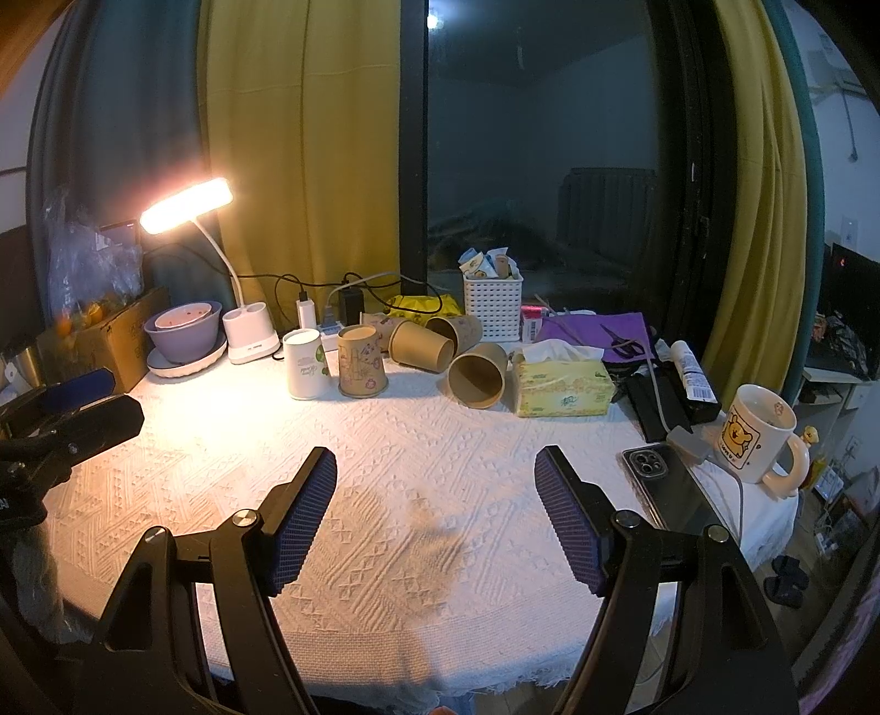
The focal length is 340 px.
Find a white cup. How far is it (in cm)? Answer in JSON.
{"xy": [304, 364], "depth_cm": 43.0}
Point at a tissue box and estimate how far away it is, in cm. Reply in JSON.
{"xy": [564, 385], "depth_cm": 38.0}
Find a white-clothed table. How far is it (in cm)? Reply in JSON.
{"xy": [418, 550], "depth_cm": 24.7}
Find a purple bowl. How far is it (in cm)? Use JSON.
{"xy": [185, 329], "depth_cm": 45.0}
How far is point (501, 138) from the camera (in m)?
0.621
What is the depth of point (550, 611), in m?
0.190
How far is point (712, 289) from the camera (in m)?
0.721
